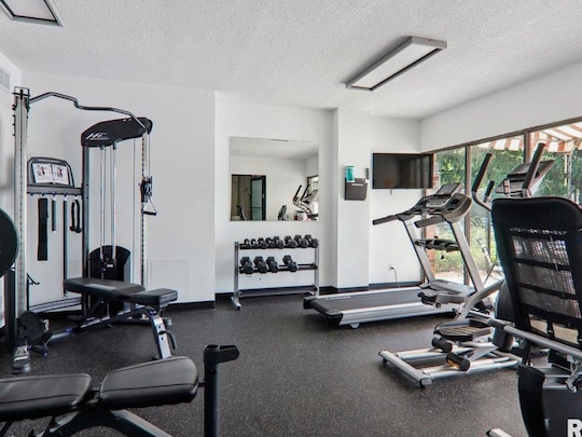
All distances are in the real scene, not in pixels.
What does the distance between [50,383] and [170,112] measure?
3688 mm

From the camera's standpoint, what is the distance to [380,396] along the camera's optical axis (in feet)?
8.02

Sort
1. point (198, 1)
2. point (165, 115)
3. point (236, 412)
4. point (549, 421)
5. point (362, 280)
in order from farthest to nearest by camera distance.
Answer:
point (362, 280) → point (165, 115) → point (198, 1) → point (236, 412) → point (549, 421)

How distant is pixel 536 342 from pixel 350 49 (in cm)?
282

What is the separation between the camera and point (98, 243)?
439cm

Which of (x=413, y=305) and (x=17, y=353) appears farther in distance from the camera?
(x=413, y=305)

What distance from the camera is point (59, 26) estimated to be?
3129 millimetres

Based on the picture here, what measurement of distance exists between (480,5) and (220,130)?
349 cm

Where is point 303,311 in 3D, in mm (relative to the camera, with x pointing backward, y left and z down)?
(-4572, -157, 1135)

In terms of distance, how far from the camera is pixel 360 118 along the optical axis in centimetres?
550

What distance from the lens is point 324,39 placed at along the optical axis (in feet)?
10.6

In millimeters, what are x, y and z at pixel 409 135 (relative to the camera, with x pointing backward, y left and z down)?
(-6038, -1942, -1363)

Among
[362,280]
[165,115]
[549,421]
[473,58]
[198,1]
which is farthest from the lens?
[362,280]

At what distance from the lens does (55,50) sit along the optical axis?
363cm

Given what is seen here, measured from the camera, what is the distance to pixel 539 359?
2977 mm

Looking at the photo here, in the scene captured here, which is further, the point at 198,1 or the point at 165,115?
the point at 165,115

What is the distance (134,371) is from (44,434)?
14.1 inches

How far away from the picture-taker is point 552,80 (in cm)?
380

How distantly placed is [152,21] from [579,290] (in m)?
3.29

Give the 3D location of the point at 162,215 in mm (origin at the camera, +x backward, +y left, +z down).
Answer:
(-4620, 1555, -39)

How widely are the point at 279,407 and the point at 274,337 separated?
4.35ft

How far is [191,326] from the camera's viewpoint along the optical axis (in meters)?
4.02

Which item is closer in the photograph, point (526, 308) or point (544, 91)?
point (526, 308)
